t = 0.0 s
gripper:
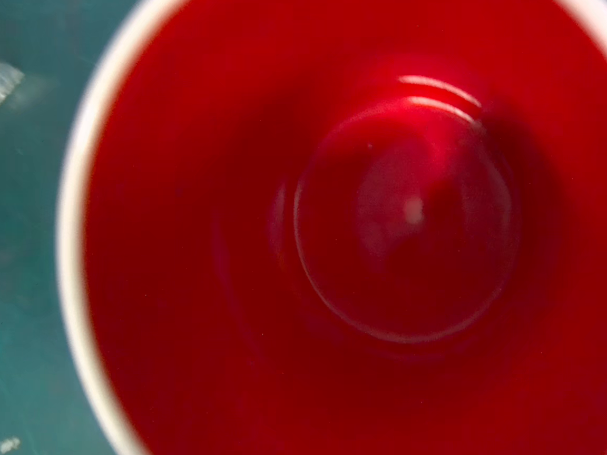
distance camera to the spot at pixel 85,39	17.2 cm
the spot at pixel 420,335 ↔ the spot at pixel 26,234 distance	18.0 cm
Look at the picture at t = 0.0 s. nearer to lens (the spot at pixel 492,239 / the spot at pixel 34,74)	The spot at pixel 492,239
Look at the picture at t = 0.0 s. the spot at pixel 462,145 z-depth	10.4 cm
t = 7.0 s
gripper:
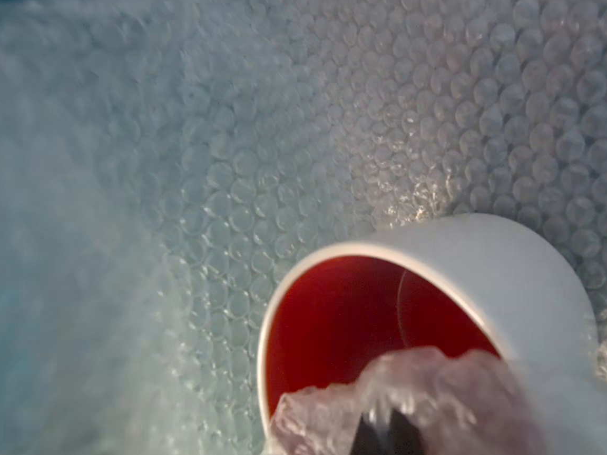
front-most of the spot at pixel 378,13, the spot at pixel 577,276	The spot at pixel 577,276
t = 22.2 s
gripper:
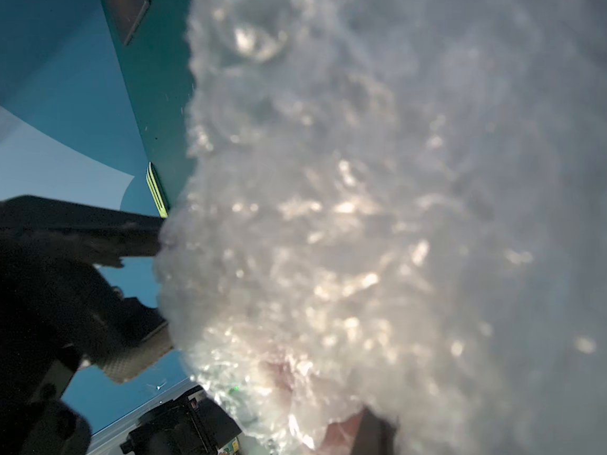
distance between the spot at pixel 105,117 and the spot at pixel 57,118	5.3 cm
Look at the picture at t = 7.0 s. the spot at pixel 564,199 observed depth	11.2 cm
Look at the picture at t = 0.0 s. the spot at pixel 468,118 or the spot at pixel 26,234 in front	The spot at pixel 468,118
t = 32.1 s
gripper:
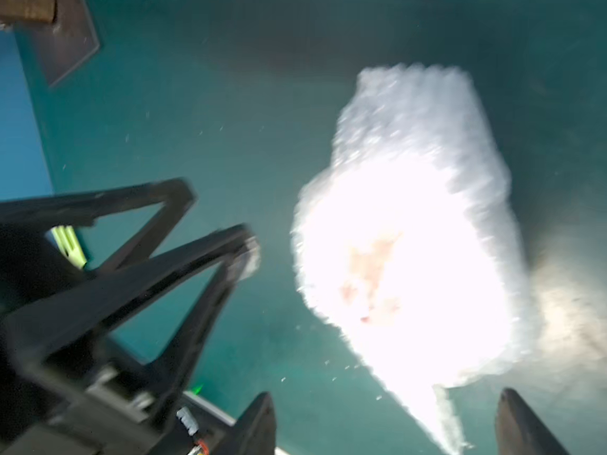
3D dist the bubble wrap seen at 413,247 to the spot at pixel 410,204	1.8 cm
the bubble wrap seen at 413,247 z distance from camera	14.8 cm
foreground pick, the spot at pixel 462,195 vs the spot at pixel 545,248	The spot at pixel 462,195
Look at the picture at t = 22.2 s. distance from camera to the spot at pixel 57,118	55.6 cm
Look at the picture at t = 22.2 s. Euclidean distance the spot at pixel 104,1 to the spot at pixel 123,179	22.9 cm
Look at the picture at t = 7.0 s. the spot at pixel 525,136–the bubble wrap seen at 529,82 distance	1.8 cm
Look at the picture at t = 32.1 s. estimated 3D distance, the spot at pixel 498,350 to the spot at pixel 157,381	13.4 cm
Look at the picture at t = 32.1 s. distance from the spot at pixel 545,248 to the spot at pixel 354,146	13.4 cm
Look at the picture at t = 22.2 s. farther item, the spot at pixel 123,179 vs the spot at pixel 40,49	The spot at pixel 123,179
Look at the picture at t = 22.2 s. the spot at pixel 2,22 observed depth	50.2 cm
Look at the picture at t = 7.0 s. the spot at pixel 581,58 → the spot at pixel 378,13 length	8.8 cm
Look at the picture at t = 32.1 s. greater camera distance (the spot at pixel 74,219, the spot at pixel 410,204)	The spot at pixel 74,219
